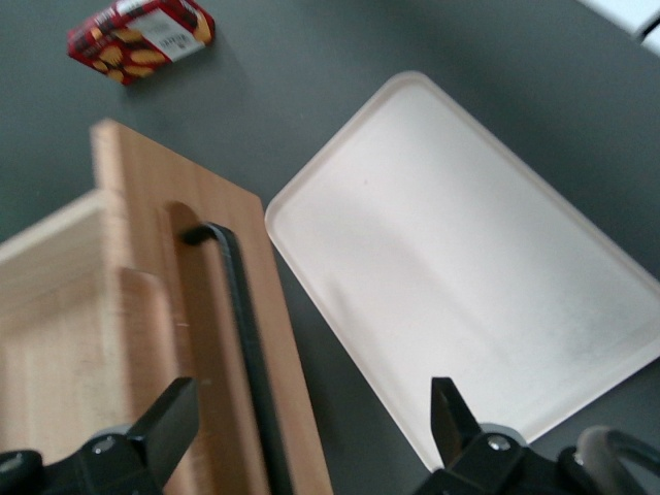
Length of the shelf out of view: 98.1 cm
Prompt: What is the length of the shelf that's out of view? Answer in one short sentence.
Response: The shelf is 98.1 cm long.

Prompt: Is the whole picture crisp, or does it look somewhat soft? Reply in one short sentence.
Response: The picture looks somewhat soft and slightly blurry.

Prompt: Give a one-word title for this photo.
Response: Workspace

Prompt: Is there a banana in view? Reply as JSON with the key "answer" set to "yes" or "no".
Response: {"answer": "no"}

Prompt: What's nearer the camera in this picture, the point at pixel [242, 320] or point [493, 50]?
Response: the point at pixel [242, 320]

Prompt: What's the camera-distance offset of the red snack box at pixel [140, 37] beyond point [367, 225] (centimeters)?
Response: 12.2 centimeters

